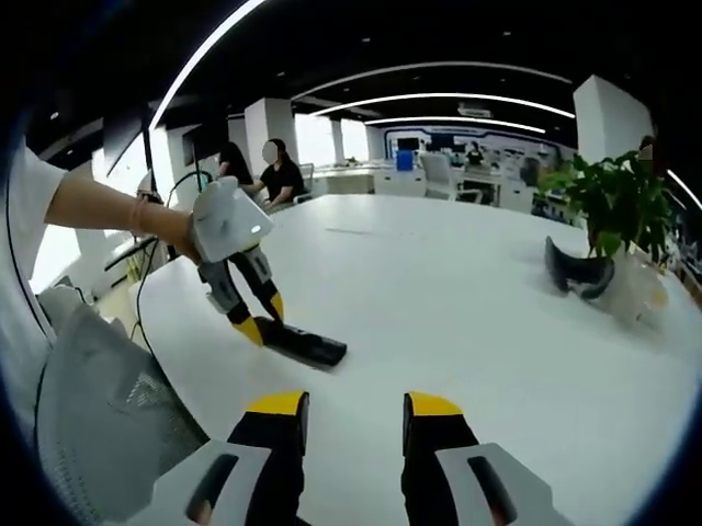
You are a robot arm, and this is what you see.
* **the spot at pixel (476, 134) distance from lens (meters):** 4.203
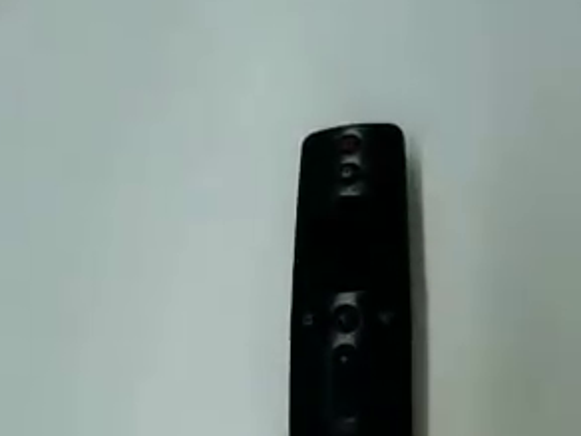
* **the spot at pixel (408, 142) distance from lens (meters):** 0.154
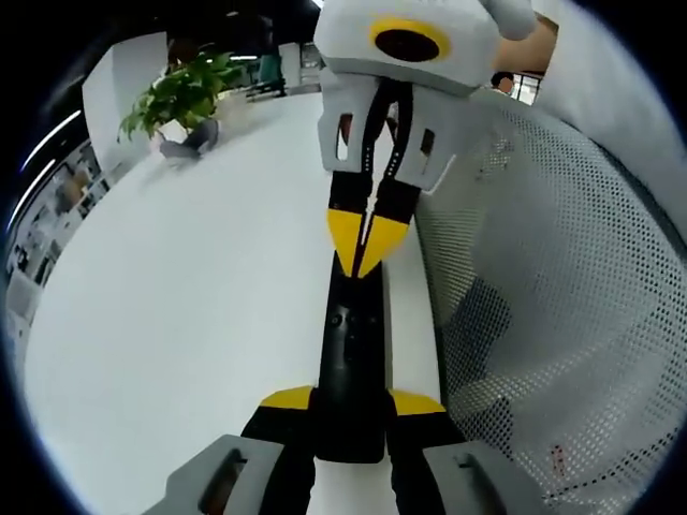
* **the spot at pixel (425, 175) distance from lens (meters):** 0.113
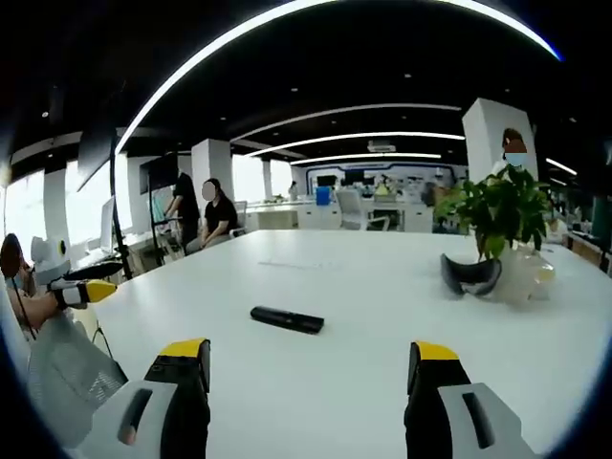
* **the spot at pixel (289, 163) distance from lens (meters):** 5.158
